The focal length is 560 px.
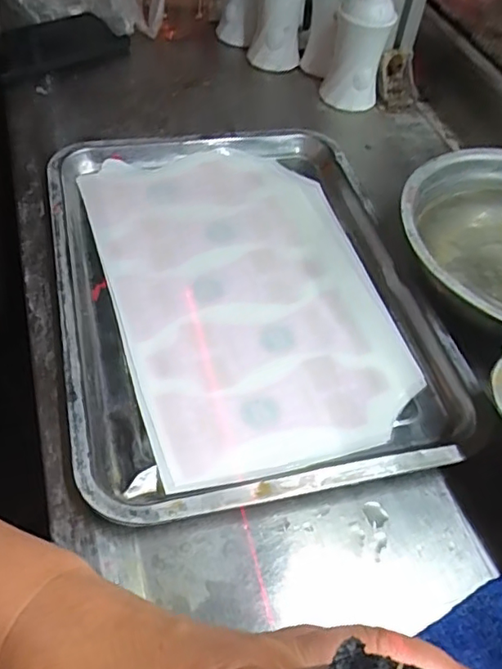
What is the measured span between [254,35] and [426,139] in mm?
223

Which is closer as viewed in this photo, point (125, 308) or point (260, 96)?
point (125, 308)

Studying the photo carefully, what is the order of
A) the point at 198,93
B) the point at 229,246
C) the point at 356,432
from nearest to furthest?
the point at 356,432 → the point at 229,246 → the point at 198,93

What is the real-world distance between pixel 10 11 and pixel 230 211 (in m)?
0.40

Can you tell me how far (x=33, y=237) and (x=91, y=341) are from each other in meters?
0.12

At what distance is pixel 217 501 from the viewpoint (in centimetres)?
29.7

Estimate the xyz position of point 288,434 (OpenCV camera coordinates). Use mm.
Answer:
(23, 63, 348)

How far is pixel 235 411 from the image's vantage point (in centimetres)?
35.3

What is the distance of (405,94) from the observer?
626 mm

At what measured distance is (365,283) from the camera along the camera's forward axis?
43.9cm

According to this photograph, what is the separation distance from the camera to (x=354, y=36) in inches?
22.24

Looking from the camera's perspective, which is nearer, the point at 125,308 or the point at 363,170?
the point at 125,308

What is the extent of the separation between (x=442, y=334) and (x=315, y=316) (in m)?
0.09

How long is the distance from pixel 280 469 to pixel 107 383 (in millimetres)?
122

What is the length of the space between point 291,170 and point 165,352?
0.24 m

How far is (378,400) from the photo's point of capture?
371 millimetres

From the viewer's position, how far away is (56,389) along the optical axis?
1.136 feet

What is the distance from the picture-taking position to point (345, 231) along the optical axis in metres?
0.47

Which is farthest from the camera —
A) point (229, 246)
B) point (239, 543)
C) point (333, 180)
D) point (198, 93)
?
point (198, 93)

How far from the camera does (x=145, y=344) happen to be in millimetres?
381

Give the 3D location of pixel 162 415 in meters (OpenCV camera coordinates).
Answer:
(-0.055, 0.050, 0.347)

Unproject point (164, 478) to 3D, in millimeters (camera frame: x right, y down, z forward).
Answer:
(-49, 81, 313)

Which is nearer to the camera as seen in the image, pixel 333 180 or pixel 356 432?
pixel 356 432
